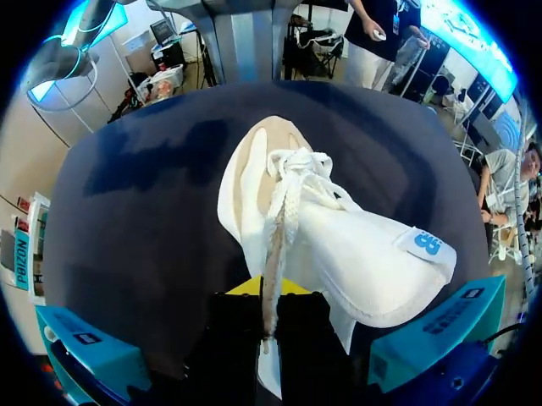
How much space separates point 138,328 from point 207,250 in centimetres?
22.0

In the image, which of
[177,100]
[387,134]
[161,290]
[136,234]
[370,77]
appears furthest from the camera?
[370,77]

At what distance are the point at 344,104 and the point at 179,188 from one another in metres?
0.439

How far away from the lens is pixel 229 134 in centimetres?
34.1

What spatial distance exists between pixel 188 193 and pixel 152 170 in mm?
117

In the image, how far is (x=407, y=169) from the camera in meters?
0.316

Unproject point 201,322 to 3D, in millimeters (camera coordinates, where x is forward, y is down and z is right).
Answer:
(219, 177, -104)

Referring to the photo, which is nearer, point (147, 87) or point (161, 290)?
point (161, 290)

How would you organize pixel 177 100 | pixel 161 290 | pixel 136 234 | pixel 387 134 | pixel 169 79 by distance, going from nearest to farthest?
pixel 161 290 → pixel 136 234 → pixel 387 134 → pixel 177 100 → pixel 169 79

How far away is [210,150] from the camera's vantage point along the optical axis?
1.073 ft

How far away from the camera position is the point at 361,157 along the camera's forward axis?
32.2 centimetres

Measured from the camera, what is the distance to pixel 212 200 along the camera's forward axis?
11.39 inches

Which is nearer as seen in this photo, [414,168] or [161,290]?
[161,290]

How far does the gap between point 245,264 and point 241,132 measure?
25.5cm

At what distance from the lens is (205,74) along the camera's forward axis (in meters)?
0.950

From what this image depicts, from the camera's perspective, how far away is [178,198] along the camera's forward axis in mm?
292

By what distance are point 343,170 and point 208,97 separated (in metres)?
0.384

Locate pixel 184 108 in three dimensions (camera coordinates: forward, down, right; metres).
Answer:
(0.382, -0.261, -0.225)

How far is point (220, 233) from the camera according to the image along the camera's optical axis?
0.270m

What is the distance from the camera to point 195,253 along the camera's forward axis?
0.258 metres

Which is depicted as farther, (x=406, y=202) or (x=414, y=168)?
(x=414, y=168)

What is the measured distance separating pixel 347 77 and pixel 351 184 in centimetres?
94.3

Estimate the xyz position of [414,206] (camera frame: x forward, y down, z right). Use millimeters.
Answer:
(285, -1, 303)
